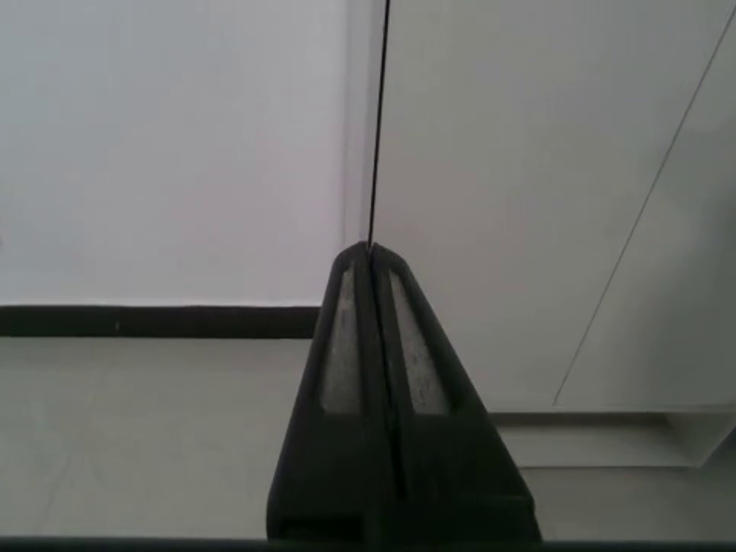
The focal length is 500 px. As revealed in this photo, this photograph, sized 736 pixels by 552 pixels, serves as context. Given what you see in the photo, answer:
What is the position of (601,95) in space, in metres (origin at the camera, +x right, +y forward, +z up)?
(0.164, 0.365, 0.127)

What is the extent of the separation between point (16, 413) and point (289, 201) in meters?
0.47

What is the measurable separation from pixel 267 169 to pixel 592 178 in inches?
14.72

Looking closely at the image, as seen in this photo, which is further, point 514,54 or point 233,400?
point 233,400

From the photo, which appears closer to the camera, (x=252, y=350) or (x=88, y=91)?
(x=88, y=91)

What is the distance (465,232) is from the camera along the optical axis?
0.42 m

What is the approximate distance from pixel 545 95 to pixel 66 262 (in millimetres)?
632

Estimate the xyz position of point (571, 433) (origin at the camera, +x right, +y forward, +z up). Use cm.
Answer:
(27.0, 68.3, -21.0)

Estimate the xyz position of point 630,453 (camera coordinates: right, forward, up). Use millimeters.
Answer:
(345, 677, -233)

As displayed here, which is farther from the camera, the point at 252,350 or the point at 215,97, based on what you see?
the point at 252,350

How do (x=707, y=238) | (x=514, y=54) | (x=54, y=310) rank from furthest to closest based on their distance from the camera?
(x=54, y=310), (x=707, y=238), (x=514, y=54)

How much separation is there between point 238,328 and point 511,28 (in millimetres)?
560

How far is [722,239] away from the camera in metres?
0.45

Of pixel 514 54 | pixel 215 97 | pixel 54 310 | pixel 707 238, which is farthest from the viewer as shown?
pixel 54 310

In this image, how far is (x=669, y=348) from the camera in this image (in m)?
0.53

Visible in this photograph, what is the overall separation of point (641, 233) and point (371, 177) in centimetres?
23.8

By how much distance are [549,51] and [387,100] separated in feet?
0.37

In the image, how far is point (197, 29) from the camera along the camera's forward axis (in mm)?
524

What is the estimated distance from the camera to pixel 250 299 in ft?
2.39

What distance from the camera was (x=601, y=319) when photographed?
1.623ft

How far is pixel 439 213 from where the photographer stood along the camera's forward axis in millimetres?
406

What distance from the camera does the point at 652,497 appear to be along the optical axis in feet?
2.09

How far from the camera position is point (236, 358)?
72.8 cm
